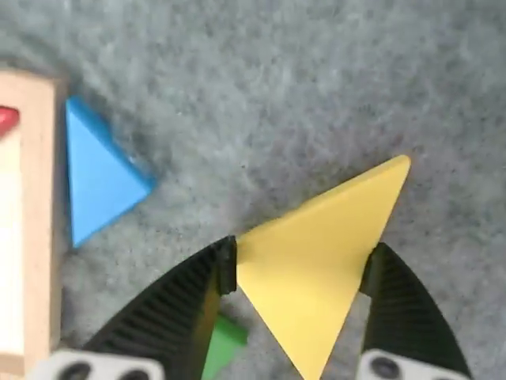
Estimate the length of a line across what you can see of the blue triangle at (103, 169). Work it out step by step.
Real size ≈ 1.9 cm
Edges: (68, 172), (135, 168)
Apparent size = √((135 − 68)² + (172 − 168)²) = 67 px
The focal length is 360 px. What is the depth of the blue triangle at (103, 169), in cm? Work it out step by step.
Distance = focal length × real size / apparent size = 360 × 1.9 / 67 = 10.2 cm
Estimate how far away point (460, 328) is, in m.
0.138
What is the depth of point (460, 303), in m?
0.134
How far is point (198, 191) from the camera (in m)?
0.119
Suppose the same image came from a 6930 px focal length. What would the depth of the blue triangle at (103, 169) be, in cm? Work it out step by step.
Distance = focal length × real size / apparent size = 6930 × 1.9 / 67 = 196.5 cm
